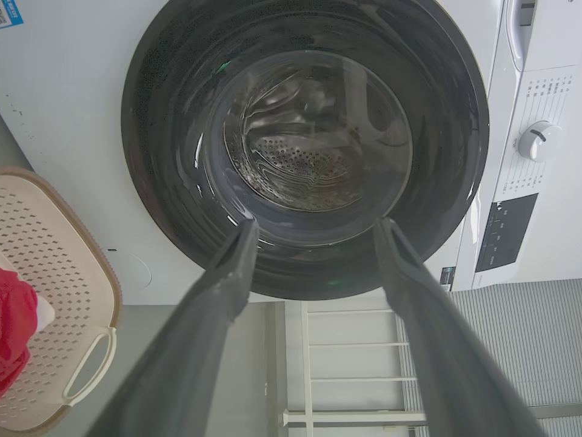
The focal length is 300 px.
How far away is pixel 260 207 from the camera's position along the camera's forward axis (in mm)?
546

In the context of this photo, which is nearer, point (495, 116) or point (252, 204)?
point (495, 116)

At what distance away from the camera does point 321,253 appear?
51.6cm

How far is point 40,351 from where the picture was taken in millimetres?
479

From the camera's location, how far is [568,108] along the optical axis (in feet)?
1.22

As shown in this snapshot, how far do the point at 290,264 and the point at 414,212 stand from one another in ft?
0.73

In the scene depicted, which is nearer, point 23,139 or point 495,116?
point 495,116

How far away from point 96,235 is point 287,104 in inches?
16.69

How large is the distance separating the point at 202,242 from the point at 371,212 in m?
0.28

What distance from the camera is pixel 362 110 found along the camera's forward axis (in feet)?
1.36

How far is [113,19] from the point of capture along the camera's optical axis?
0.37 meters

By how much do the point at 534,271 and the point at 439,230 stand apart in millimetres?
332

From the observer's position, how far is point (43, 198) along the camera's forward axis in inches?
16.41

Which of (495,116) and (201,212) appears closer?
(495,116)

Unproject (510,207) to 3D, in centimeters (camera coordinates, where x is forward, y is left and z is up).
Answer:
(46.4, -37.0, 1.8)

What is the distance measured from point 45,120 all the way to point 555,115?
0.75 meters

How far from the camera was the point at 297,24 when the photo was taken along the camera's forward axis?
0.33 meters

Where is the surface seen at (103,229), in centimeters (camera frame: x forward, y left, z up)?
(56.5, 33.5, -1.9)

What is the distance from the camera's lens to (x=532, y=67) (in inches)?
13.40

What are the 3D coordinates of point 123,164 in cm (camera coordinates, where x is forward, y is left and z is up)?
(48.6, 26.1, 8.4)

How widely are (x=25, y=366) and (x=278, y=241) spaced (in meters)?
0.42
